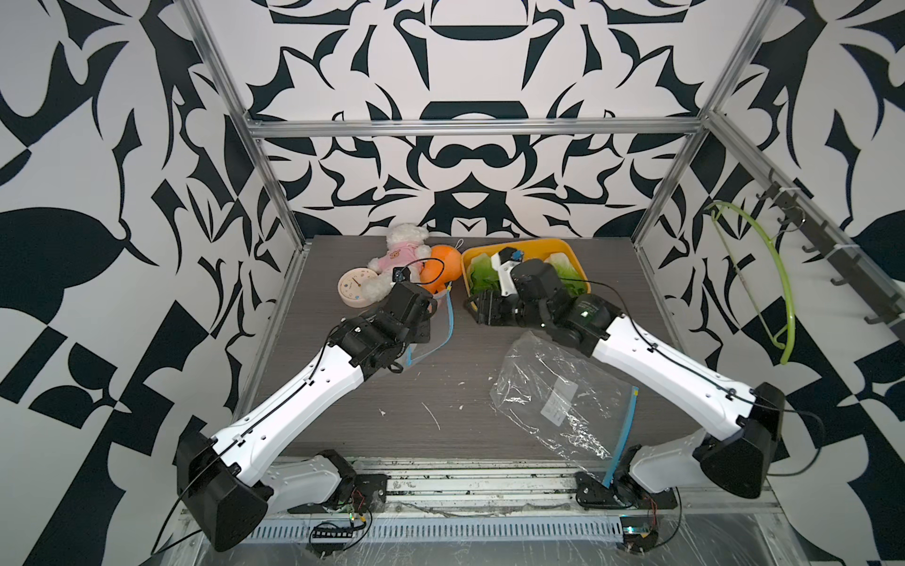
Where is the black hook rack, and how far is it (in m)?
(892, 312), 0.514 m
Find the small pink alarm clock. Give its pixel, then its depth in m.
(350, 292), 1.051 m
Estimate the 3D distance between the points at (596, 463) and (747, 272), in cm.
55.8
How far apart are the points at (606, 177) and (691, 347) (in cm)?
55.9
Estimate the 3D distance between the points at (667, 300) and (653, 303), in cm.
8.7
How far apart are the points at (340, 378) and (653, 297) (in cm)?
100.4
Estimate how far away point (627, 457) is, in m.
0.680
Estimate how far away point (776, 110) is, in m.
0.760
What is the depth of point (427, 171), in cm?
107.6
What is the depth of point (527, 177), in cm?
110.0
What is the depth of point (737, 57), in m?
0.822
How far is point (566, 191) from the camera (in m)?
1.149
